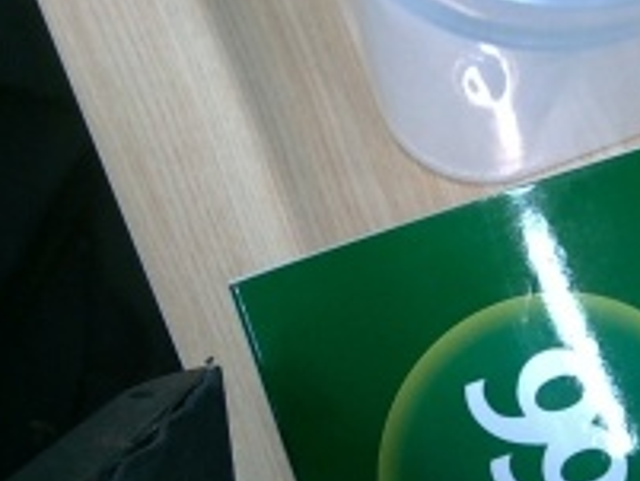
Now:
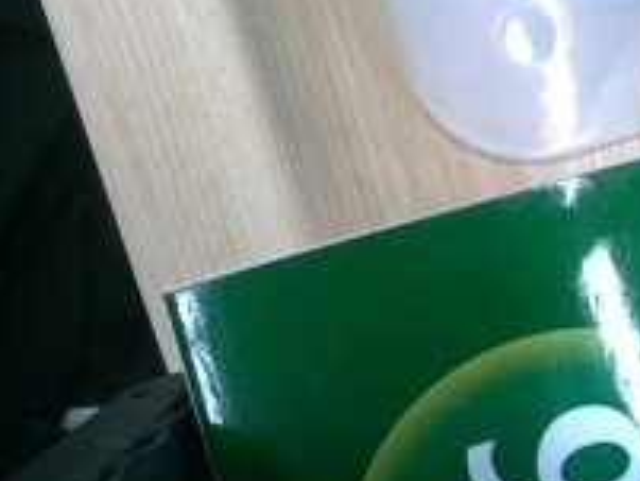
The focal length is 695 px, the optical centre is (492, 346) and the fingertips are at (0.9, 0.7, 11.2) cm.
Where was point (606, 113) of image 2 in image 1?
[551, 139]
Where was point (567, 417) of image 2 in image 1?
[537, 358]
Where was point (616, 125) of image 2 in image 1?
[560, 150]
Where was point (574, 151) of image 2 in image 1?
[526, 173]
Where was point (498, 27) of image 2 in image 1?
[456, 72]
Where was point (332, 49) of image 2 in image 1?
[318, 97]
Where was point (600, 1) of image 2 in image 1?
[542, 52]
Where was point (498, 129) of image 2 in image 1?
[462, 157]
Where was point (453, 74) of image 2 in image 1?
[423, 114]
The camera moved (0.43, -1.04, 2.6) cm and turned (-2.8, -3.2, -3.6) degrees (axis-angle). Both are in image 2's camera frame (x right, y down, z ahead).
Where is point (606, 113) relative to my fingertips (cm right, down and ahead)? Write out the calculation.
Same point in image 1: (551, 139)
Lens distortion: small
With the camera's turn undone = (551, 139) rotated by (2.8, 3.2, 3.6) degrees = (606, 105)
Disparity in y = 105 − 113 = -8 px, too small to triangulate
Estimated depth ≈ 15.1 cm
Right of the camera = (x − centre x) × depth / focal length = (606 − 492) × 15.1 / 695 = 2.5 cm
Down from the camera = (y − centre y) × depth / focal length = (113 − 346) × 15.1 / 695 = -5.1 cm
From the fingertips = (right, down, depth) − fingertips = (2.5, -5.1, 15.1) − (0.9, 0.7, 11.2) = (1.6, -5.8, 3.9) cm
Is that point where the fingertips would close? no
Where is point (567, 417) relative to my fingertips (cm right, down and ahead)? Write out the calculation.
Same point in image 1: (537, 358)
Lens distortion: small
With the camera's turn undone = (537, 358) rotated by (2.8, 3.2, 3.6) degrees = (576, 328)
Disparity in y = 328 − 417 = -89 px
Pixels from centre = 328 − 346 = -18 px
Depth = (focal length × move down − pixels from centre × move ahead) / disparity = (695 × (-1.04) − (-18) × 2.6) / (-89) = (-722.8 − (-46.8)) / (-89) = -676 / (-89) = 7.6 cm
Right of the camera = (x − centre x) × depth / focal length = (567 − 492) × 7.6 / 695 = 0.8 cm
Down from the camera = (y − centre y) × depth / focal length = (417 − 346) × 7.6 / 695 = 0.8 cm
From the fingertips = (right, down, depth) − fingertips = (0.8, 0.8, 7.6) − (0.9, 0.7, 11.2) = (-0.1, 0.1, -3.6) cm
Is that point where the fingertips would close? maybe
